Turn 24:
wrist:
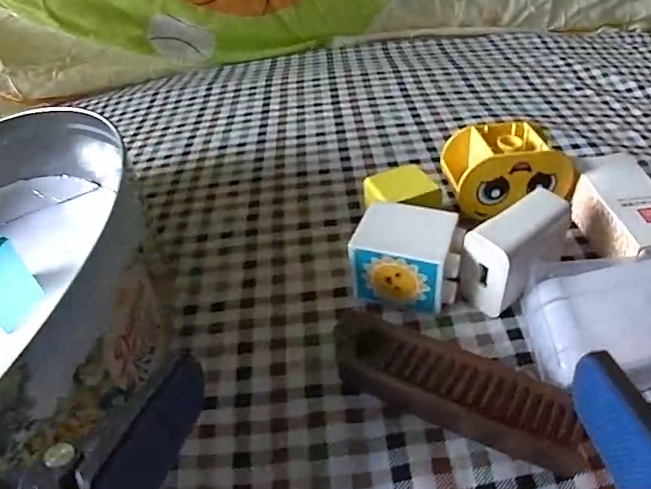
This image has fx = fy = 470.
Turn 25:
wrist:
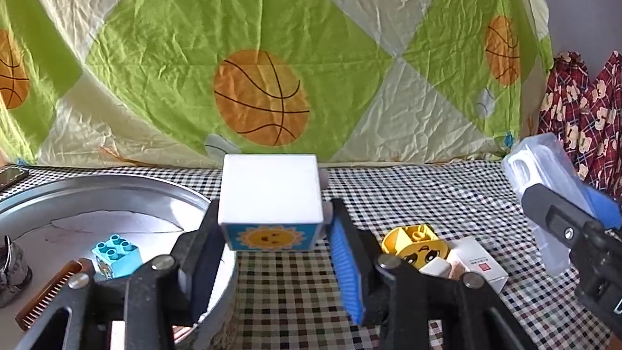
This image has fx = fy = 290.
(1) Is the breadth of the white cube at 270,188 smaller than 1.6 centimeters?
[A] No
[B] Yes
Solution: [A] No
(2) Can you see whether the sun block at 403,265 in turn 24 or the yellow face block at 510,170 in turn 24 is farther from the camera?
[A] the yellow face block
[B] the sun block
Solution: [A] the yellow face block
